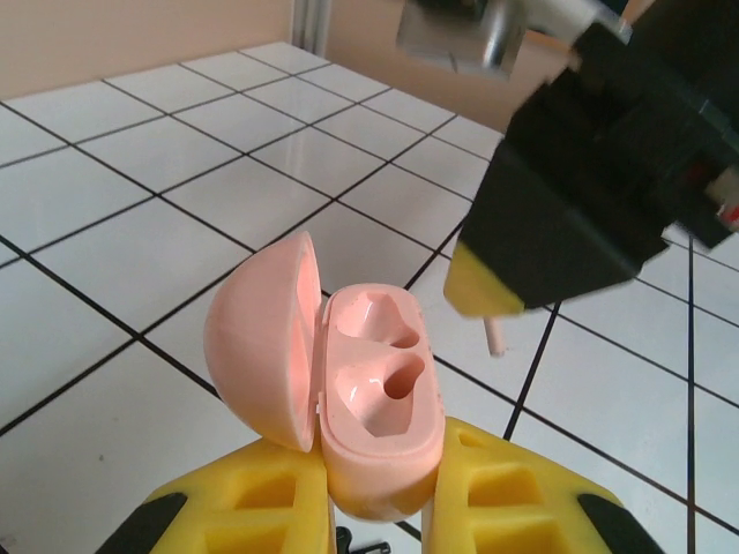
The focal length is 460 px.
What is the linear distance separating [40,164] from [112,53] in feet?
0.638

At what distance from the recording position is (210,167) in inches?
15.47

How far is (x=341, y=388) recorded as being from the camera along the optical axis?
7.8 cm

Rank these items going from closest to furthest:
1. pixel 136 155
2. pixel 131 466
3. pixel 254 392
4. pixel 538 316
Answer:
pixel 254 392, pixel 131 466, pixel 538 316, pixel 136 155

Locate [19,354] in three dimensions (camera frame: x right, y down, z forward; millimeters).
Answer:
(-179, 39, 233)

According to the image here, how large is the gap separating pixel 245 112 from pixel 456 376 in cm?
36.4

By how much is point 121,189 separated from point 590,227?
33.4 cm

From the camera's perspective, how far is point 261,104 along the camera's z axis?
50.7 centimetres

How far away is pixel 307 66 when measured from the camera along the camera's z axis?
626mm

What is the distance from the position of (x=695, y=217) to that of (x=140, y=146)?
41.0cm

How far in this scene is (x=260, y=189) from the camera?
38.4cm

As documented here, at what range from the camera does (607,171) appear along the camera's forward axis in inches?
5.50

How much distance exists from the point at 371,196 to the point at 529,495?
359 mm

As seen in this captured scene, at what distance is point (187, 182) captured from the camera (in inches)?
14.59

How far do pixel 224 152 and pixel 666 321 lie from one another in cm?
40.1

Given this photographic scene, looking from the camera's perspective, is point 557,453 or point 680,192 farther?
point 557,453

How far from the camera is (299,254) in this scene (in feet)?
0.267

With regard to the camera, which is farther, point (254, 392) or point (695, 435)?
point (695, 435)

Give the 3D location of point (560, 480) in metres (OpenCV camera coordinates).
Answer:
(0.028, 0.029, 0.065)

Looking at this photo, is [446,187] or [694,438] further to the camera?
[446,187]

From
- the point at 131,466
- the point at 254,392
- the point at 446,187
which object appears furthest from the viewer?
the point at 446,187

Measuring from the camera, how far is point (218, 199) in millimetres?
363

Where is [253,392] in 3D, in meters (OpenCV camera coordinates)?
(-0.016, 0.016, 0.064)
